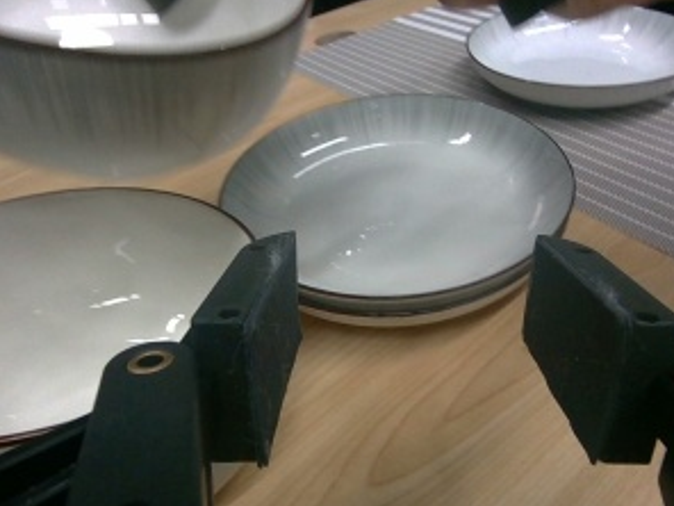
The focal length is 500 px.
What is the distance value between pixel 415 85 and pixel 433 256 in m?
0.23

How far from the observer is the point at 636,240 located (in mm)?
251

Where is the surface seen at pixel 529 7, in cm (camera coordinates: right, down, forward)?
(6.4, -8.1, 16.1)

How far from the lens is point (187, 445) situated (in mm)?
53

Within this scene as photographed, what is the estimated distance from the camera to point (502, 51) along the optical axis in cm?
41.7

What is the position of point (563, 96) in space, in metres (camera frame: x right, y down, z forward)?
(0.155, -0.106, 0.328)

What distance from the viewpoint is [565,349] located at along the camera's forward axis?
0.08m

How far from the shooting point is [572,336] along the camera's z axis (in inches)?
3.17

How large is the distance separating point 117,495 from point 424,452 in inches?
6.18

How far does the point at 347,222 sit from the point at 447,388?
4.33 inches

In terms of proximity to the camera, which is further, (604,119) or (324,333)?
(604,119)

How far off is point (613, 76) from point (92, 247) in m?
0.39

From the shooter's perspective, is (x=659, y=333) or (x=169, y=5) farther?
(x=169, y=5)

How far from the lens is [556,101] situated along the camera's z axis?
33.3 cm

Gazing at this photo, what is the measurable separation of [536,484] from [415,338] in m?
0.08

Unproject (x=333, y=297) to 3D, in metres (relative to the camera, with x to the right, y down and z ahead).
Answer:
(-0.001, 0.018, 0.198)

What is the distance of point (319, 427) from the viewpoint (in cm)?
19.9

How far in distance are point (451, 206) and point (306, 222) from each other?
0.267 feet

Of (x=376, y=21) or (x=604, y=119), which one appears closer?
(x=604, y=119)

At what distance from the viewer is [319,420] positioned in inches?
7.94

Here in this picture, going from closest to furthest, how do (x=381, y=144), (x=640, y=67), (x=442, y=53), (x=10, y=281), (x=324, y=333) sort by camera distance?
(x=10, y=281) → (x=324, y=333) → (x=381, y=144) → (x=640, y=67) → (x=442, y=53)

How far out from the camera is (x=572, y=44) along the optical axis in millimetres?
423

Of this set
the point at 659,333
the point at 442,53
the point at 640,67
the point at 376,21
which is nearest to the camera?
the point at 659,333
